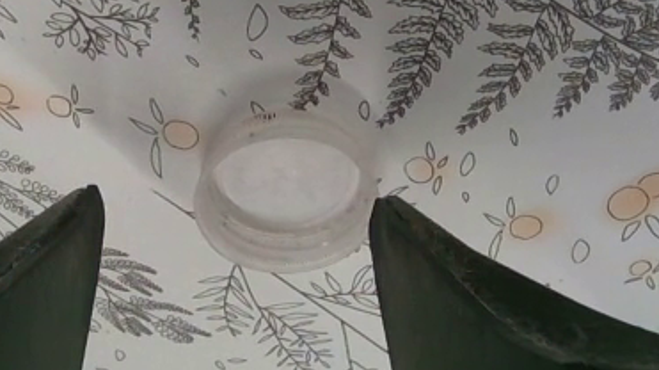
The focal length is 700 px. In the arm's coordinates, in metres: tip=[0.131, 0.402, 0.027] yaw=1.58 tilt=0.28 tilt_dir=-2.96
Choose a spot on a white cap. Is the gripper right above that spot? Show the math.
White cap: pixel (281, 187)
Where the gripper would land: (239, 157)
Error right in the image ≈ 0.010 m
Error up in the image ≈ -0.009 m
Image right, in the arm's axes = (cos(yaw), sin(yaw)) = (cos(1.58), sin(1.58)) = (-0.009, 1.000)
Image up, in the arm's axes = (-sin(yaw), cos(yaw)) = (-1.000, -0.009)
Move = error right × image right + error up × image up = 0.010 × (-0.009, 1.000) + (-0.009) × (-1.000, -0.009) = (0.009, 0.010) m
Target = tip + move = (0.131, 0.402) + (0.009, 0.010) = (0.140, 0.412) m
Distance to move = √(0.009² + 0.010²) = 0.013 m
Lined up (within 0.02 m)? 0.013 < 0.02, so yes
